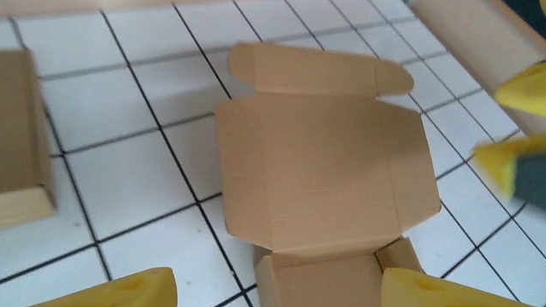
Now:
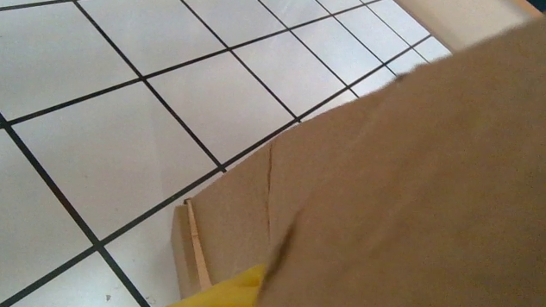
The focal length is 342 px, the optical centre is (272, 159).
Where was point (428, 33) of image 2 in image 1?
[479, 87]
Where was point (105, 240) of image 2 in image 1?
[202, 200]
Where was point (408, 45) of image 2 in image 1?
[454, 97]
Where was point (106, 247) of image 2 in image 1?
[202, 204]
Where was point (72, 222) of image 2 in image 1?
[186, 187]
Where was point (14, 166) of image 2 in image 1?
[162, 151]
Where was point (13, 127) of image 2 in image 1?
[163, 129]
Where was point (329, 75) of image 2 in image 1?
hidden
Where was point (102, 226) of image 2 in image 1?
[201, 192]
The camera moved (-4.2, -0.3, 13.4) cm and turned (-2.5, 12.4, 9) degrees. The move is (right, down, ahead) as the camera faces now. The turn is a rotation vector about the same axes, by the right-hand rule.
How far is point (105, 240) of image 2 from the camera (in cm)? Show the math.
In image 1: (202, 200)
Lens distortion: small
Without the rotation = (202, 200) rotated by (2.5, -12.4, -9) degrees = (128, 204)
Shift in y = 204 - 240 = -36 px
Pixels from centre = 204 - 159 = 45 px
Depth = (focal length * move down - pixels from centre * move ahead) / shift = (342 * (-0.3) - 45 * 13.4) / (-36) = (-102.6 - 603) / (-36) = -705.6 / (-36) = 19.6 cm
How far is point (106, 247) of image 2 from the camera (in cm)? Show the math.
In image 1: (202, 204)
Lens distortion: small
Without the rotation = (202, 204) rotated by (2.5, -12.4, -9) degrees = (128, 209)
Shift in y = 209 - 247 = -38 px
Pixels from centre = 209 - 159 = 50 px
Depth = (focal length * move down - pixels from centre * move ahead) / shift = (342 * (-0.3) - 50 * 13.4) / (-38) = (-102.6 - 670) / (-38) = -772.6 / (-38) = 20.3 cm
